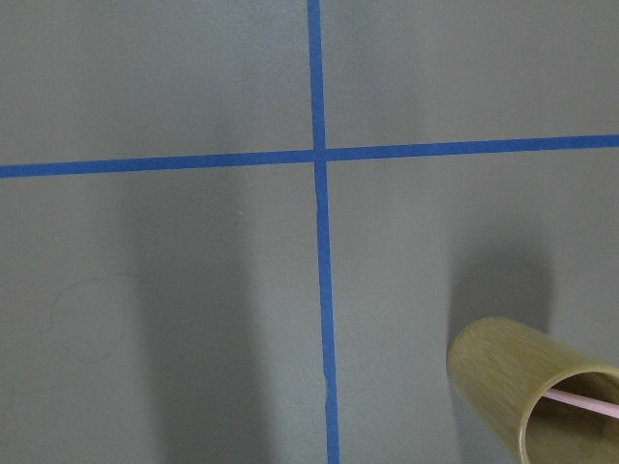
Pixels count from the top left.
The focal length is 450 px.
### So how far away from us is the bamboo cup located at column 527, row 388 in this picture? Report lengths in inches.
Approximately 9.8 in.

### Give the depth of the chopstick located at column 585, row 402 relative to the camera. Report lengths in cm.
Approximately 26.8 cm.

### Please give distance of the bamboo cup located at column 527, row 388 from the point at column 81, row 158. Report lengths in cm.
Approximately 35.9 cm.

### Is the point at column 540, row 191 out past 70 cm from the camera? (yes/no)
No.

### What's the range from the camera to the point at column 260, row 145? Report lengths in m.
Approximately 0.363 m.

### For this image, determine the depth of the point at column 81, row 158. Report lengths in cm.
Approximately 36.3 cm.

